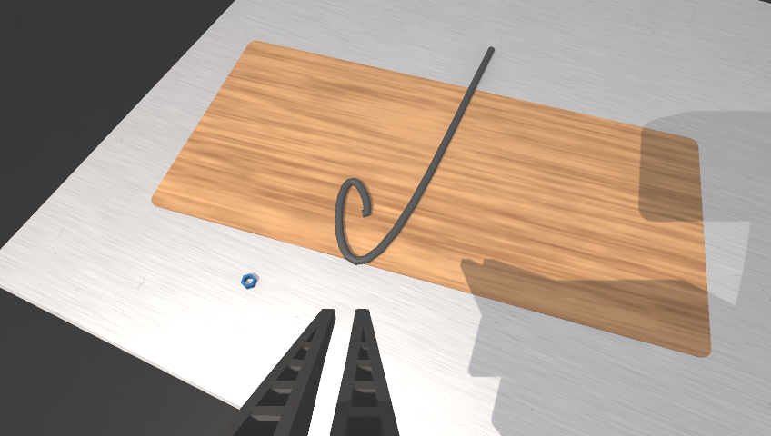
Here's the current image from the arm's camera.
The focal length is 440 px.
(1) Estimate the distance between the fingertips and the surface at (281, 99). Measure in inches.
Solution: 12.2 in
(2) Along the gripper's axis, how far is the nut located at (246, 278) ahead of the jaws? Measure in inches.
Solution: 6.3 in
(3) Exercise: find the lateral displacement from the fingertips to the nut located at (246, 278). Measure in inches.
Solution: left: 3.7 in
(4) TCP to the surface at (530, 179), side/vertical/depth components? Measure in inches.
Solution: right: 5.3 in; up: 0.1 in; forward: 9.3 in
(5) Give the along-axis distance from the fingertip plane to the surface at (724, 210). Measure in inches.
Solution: 8.8 in
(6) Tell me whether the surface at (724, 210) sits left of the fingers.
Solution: no
